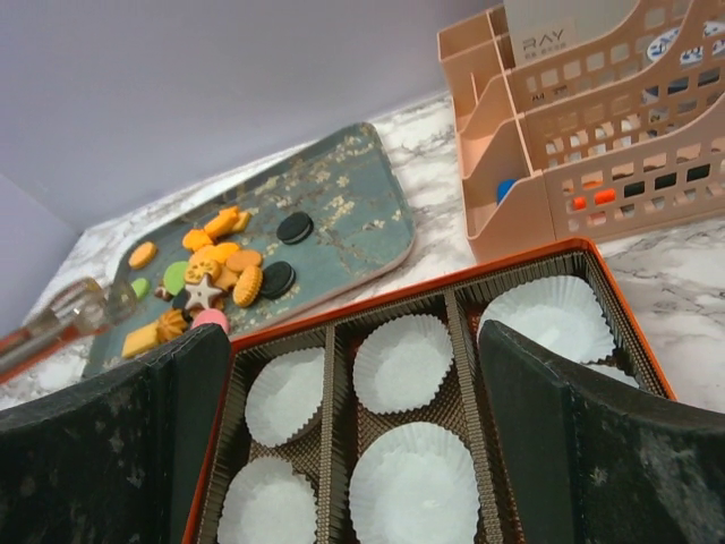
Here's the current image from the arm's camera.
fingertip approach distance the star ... 9.0 in
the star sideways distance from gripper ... left 7.1 in
